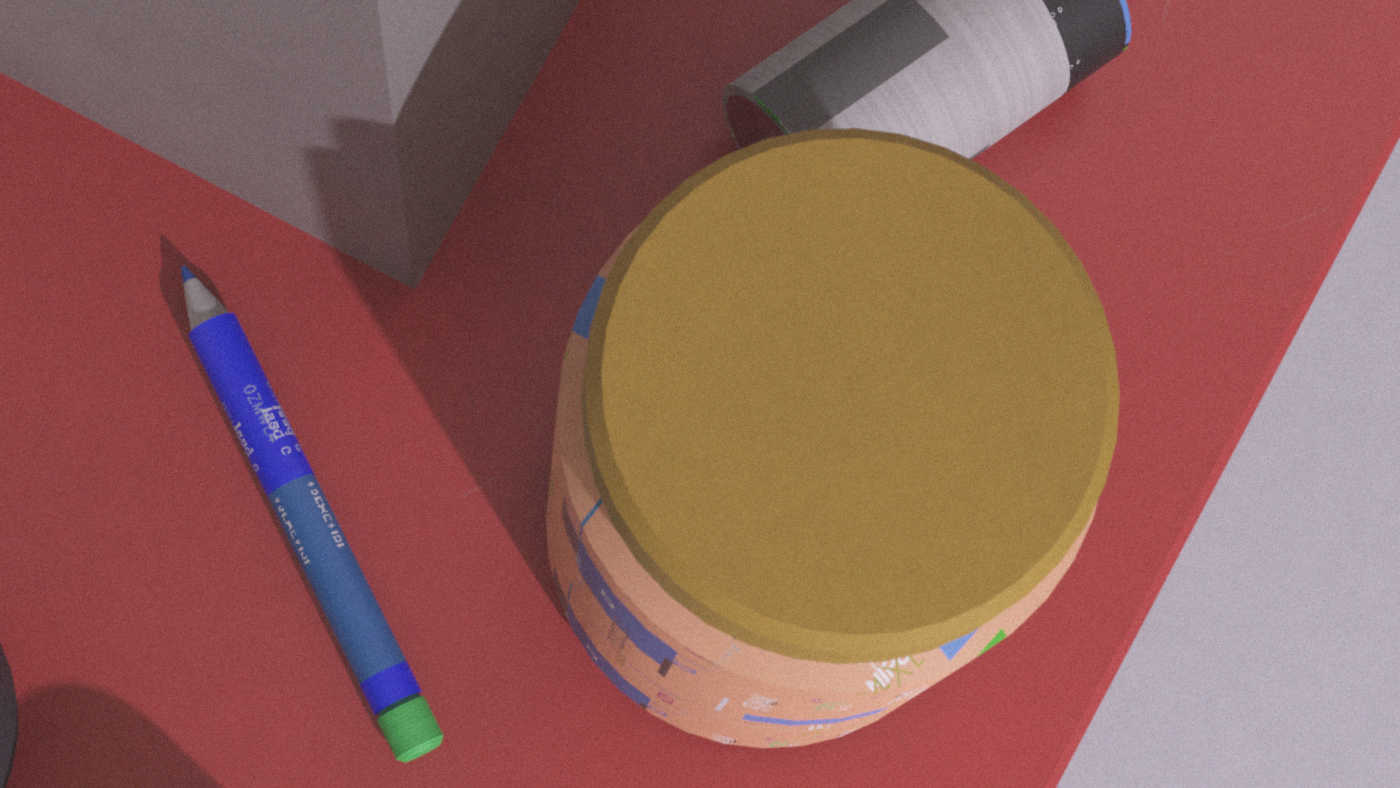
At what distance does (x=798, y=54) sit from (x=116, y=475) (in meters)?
0.130

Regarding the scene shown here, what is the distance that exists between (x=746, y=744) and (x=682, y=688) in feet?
0.152

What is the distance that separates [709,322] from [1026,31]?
4.75 inches

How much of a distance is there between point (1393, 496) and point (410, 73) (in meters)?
0.834

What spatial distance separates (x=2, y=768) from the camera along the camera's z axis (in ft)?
1.274

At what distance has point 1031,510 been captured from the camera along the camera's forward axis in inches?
11.95

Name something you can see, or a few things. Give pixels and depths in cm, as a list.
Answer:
- battery (928, 69): 39.9 cm

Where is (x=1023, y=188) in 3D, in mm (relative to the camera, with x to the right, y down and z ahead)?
(56, -35, 430)

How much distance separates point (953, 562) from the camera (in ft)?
0.988

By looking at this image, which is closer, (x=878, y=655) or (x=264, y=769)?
(x=878, y=655)

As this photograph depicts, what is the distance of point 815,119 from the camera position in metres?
0.395

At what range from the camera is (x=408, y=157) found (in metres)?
0.356

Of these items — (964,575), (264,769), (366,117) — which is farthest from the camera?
(264,769)

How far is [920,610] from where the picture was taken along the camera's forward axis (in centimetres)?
30.0

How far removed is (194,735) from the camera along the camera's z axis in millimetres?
399

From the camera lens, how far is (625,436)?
302 millimetres

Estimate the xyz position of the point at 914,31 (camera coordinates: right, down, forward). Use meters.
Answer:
(0.034, -0.058, 0.400)

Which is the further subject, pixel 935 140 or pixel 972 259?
pixel 935 140
